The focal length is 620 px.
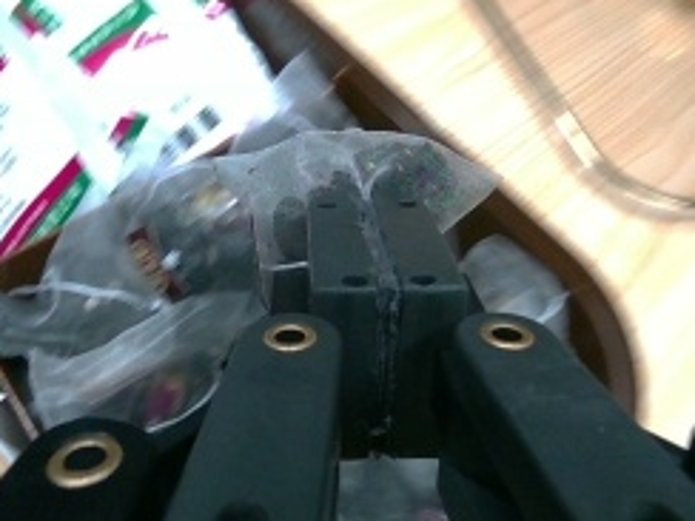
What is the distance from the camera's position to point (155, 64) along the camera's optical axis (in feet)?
0.64

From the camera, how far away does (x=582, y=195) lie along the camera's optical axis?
0.832ft

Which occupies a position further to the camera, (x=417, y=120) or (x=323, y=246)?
(x=417, y=120)

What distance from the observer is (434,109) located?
26.8cm

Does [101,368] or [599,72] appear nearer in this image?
[101,368]

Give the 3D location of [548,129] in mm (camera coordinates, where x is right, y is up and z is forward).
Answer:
(86, 57, 270)

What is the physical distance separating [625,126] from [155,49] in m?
0.20

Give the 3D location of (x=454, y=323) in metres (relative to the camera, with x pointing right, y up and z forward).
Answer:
(0.015, -0.009, 0.088)

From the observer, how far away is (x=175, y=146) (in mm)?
191

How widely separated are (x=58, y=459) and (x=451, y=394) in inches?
1.87

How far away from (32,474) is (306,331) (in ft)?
0.12

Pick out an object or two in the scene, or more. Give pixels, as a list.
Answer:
- clear plastic packet (357,172)

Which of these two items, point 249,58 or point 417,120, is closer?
point 417,120

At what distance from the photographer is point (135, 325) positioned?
143mm

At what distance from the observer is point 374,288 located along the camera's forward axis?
3.39 inches

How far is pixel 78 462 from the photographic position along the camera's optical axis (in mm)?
61

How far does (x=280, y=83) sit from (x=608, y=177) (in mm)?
150

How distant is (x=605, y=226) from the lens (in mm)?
247
